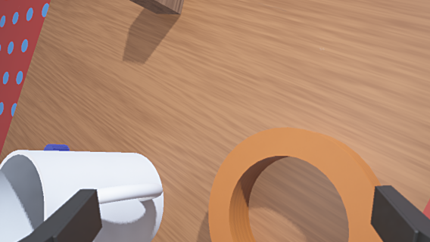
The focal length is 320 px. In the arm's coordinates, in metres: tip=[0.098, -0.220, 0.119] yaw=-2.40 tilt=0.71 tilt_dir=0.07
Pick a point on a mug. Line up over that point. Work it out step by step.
Mug: at (73, 175)
Spot straight below the gripper: (322, 187)
Error right in the image ≈ -0.148 m
Error up in the image ≈ 0.008 m
Image right, in the arm's axes = (cos(yaw), sin(yaw)) = (cos(-2.40), sin(-2.40)) = (-0.737, -0.675)
Image up, in the arm's axes = (-sin(yaw), cos(yaw)) = (0.675, -0.737)
Move = error right × image right + error up × image up = -0.148 × (-0.737, -0.675) + 0.008 × (0.675, -0.737) = (0.114, 0.094) m
Target = tip + move = (0.098, -0.220) + (0.114, 0.094) = (0.212, -0.126) m
Length of the move = √(0.114² + 0.094²) = 0.148 m
Already lined up (within 0.02 m)? 0.148 ≥ 0.02, so no
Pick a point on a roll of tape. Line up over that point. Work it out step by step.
Roll of tape: at (238, 231)
Spot straight below the gripper: (322, 187)
Error right in the image ≈ -0.053 m
Error up in the image ≈ -0.030 m
Image right, in the arm's axes = (cos(yaw), sin(yaw)) = (cos(-2.40), sin(-2.40)) = (-0.737, -0.675)
Image up, in the arm's axes = (-sin(yaw), cos(yaw)) = (0.675, -0.737)
Move = error right × image right + error up × image up = -0.053 × (-0.737, -0.675) + (-0.030) × (0.675, -0.737) = (0.019, 0.058) m
Target = tip + move = (0.098, -0.220) + (0.019, 0.058) = (0.117, -0.162) m
Length of the move = √(0.019² + 0.058²) = 0.061 m
Already lined up (within 0.02 m)? 0.061 ≥ 0.02, so no
